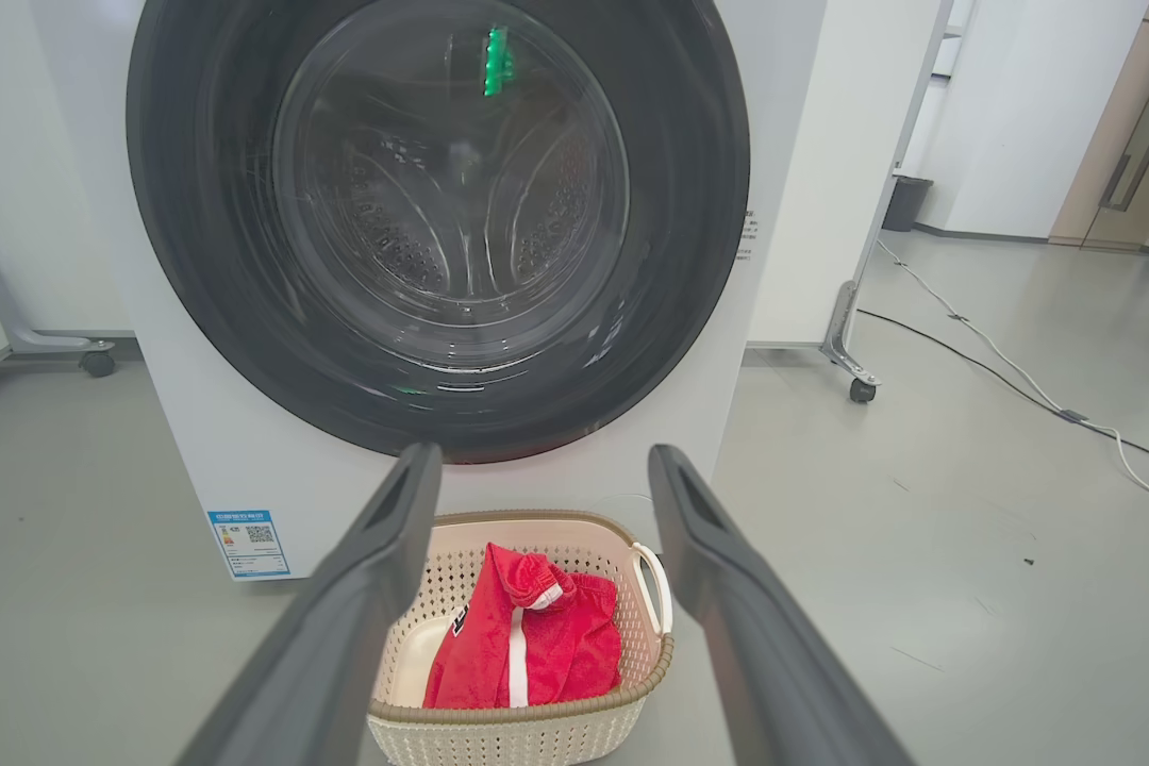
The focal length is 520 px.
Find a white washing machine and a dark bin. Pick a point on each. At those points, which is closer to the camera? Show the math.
White washing machine: at (432, 195), depth ≈ 45.7 cm
Dark bin: at (900, 225), depth ≈ 294.9 cm
Comparison: 45.7 < 294.9
Answer: white washing machine
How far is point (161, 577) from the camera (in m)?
0.643
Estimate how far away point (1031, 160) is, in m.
2.769
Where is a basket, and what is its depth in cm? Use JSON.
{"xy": [546, 735], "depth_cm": 40.9}
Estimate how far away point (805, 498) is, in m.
0.870
